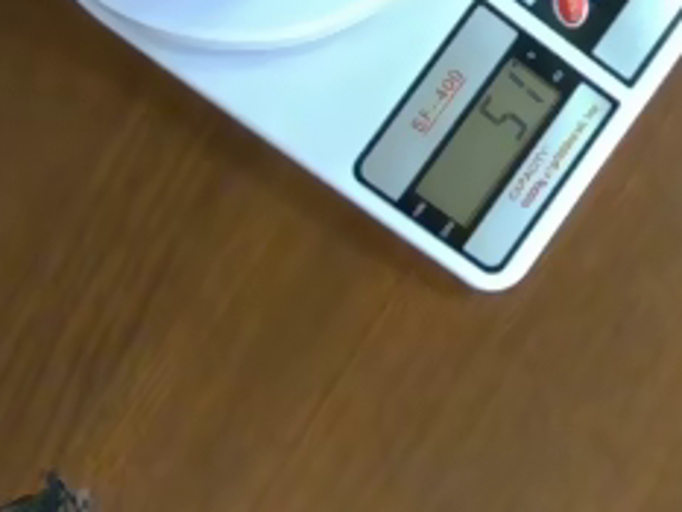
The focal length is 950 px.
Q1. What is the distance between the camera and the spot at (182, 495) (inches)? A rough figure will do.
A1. 13 inches

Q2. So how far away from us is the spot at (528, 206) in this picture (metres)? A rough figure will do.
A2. 0.29 metres

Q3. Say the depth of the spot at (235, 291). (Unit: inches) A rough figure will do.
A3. 13 inches

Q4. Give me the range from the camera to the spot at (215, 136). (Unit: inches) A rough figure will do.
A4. 13 inches

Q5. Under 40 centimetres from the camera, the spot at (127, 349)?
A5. yep

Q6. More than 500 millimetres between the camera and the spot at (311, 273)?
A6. nope

